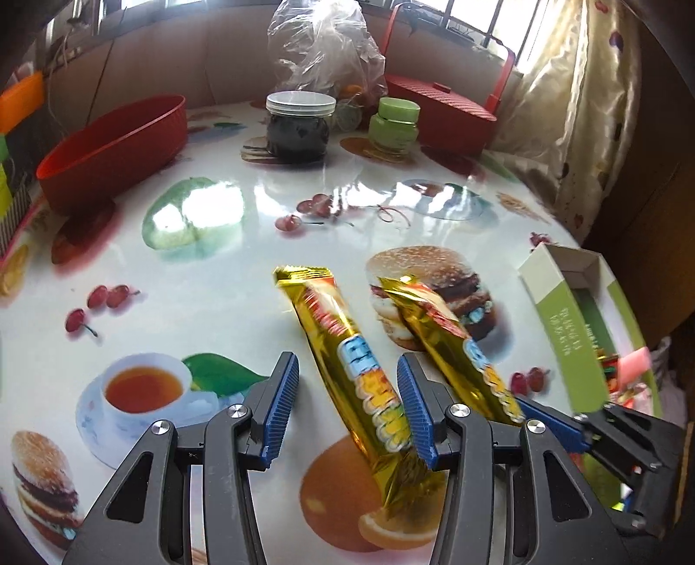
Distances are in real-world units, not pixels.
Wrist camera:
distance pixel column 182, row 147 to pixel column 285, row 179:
15.5 centimeters
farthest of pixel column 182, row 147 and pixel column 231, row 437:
pixel column 182, row 147
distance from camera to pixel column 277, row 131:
22.3 centimeters
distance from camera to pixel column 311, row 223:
18.8 centimeters
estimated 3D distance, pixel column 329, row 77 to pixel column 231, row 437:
36.7 centimeters
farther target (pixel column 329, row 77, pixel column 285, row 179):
pixel column 329, row 77
